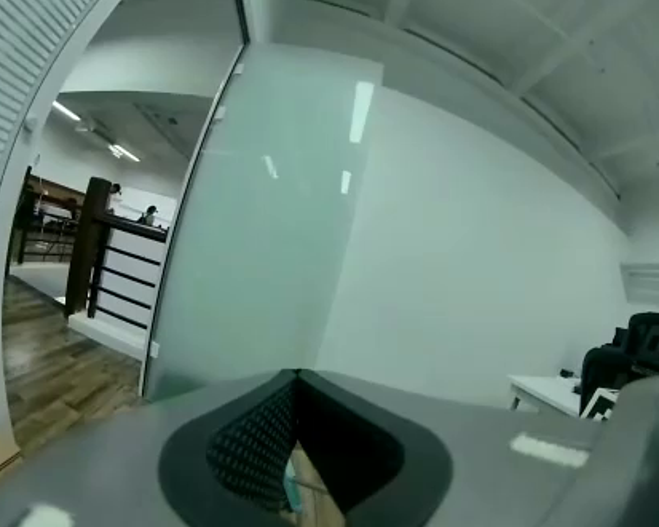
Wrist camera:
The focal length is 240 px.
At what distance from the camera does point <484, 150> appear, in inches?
Around 68.8 inches.
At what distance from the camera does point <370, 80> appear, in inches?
Around 48.2 inches.
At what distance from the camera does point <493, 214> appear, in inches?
Around 68.3 inches.
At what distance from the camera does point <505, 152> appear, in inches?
Around 70.4 inches.
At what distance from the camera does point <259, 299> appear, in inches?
Around 44.9 inches.
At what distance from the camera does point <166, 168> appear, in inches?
Around 149.1 inches.
